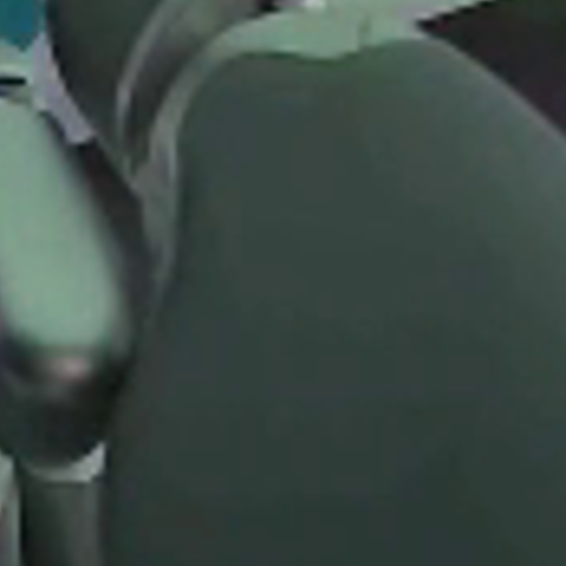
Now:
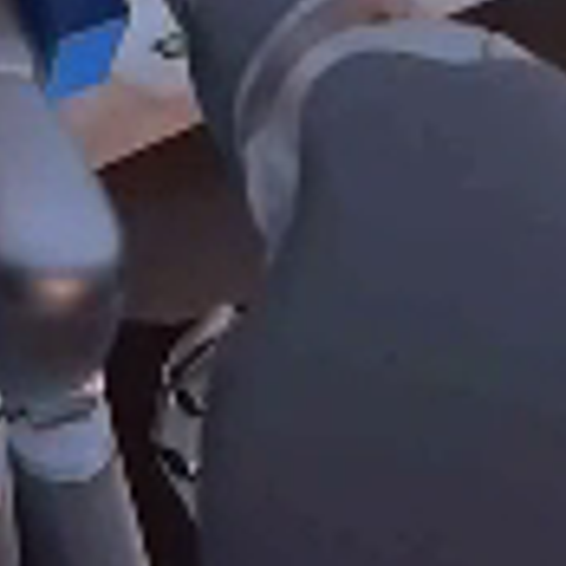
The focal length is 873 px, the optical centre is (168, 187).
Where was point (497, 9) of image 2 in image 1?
[473, 18]
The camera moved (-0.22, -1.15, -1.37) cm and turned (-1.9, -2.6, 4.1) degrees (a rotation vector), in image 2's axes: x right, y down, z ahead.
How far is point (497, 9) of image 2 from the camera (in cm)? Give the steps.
Match in image 1: (473, 18)
Lens distortion: too large to triangulate
Estimated depth ≈ 25.6 cm
